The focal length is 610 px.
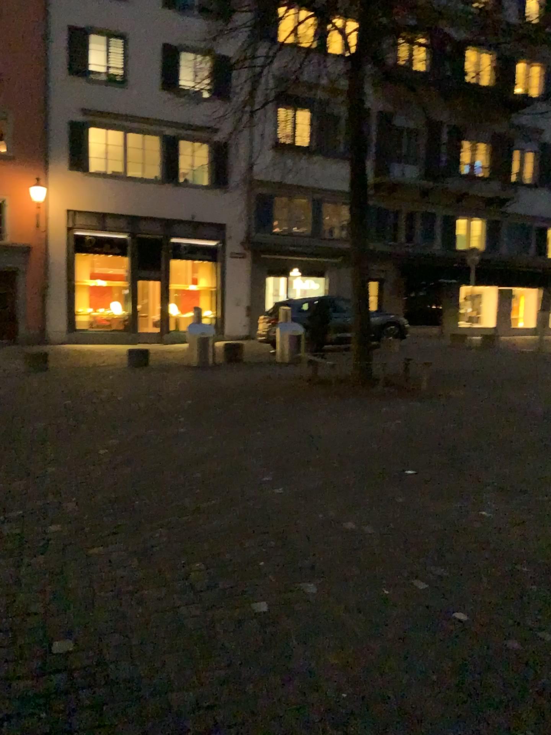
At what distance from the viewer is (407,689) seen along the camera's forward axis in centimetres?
205

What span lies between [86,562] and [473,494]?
258 centimetres

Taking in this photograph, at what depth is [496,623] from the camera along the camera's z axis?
8.16 ft

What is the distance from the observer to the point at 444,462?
493 cm

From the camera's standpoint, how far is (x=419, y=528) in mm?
3510

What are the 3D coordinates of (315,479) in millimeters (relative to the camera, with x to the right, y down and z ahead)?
(301, 875, 4430)

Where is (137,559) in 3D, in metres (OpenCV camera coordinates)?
(-0.67, 0.99, 2.99)

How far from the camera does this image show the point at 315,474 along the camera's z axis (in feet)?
15.0

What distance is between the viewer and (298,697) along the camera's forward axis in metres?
2.01

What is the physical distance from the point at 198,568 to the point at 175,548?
11.0 inches

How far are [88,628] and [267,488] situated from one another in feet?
6.42

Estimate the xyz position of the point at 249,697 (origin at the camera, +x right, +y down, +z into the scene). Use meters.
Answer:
(-0.08, 1.12, 2.01)

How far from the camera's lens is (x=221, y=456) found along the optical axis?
4949 mm

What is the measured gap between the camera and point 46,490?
3994 mm

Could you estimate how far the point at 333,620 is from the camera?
2494mm

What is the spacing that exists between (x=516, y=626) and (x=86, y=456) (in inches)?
133

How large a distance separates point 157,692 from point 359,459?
124 inches
